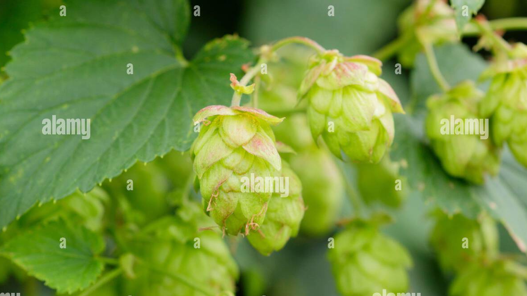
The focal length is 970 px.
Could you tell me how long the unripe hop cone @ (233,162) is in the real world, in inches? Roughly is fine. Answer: 1
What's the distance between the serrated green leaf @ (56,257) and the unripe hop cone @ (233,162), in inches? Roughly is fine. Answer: 3
